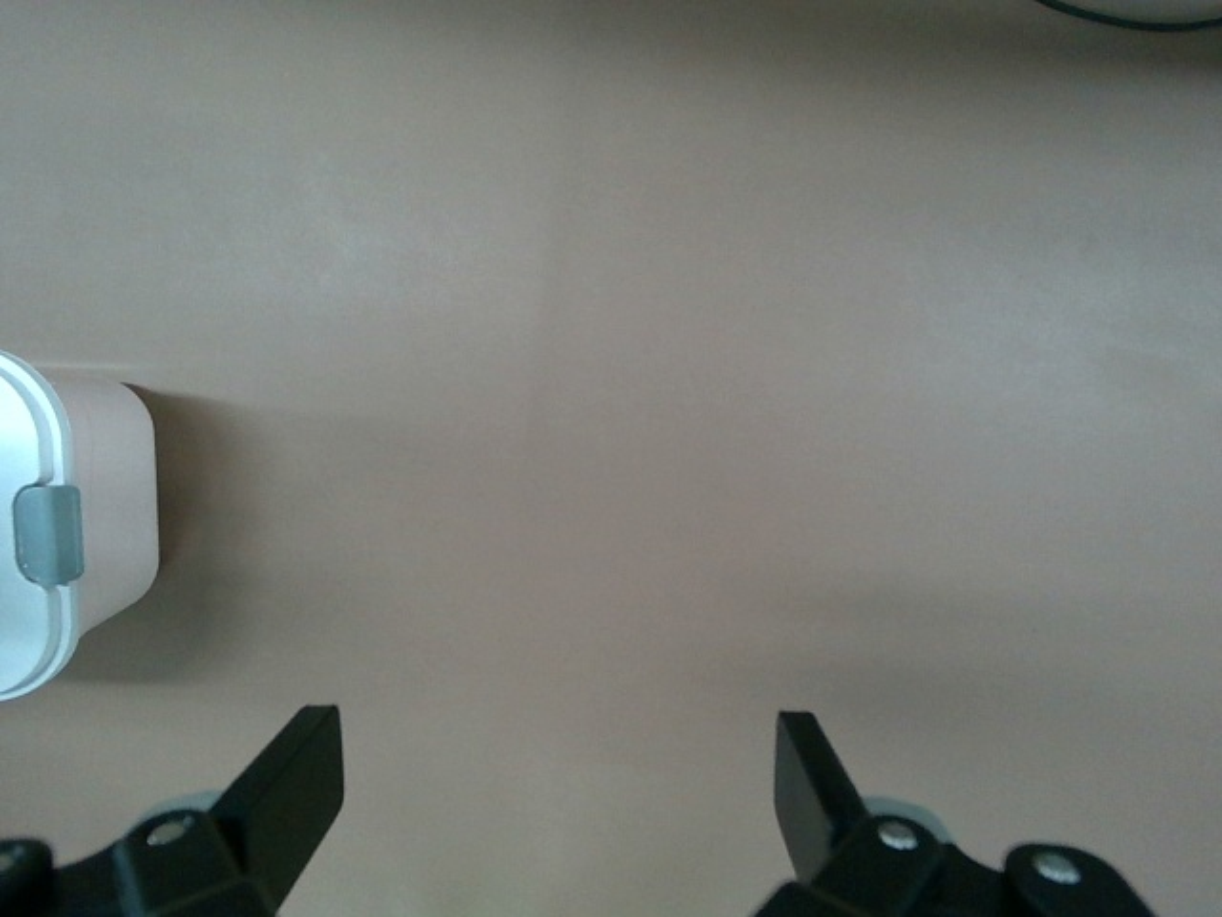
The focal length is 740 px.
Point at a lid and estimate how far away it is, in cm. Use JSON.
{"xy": [41, 497], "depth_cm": 46.8}
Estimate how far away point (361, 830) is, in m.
0.66
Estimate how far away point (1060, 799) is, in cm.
64.2
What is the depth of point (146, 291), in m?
0.60
